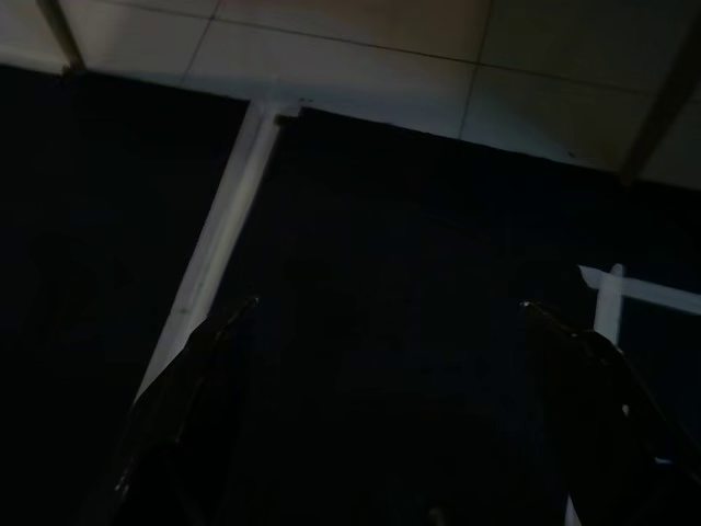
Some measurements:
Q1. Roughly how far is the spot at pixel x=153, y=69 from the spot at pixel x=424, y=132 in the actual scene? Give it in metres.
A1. 0.358 m

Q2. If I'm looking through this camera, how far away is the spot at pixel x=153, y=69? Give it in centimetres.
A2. 57.1 cm

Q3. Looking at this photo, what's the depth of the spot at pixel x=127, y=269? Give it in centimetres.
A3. 47.8 cm

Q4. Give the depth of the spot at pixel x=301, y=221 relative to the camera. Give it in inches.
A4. 19.3 in

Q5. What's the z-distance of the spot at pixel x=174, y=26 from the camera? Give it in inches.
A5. 23.5 in

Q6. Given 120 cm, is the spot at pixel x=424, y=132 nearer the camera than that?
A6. Yep

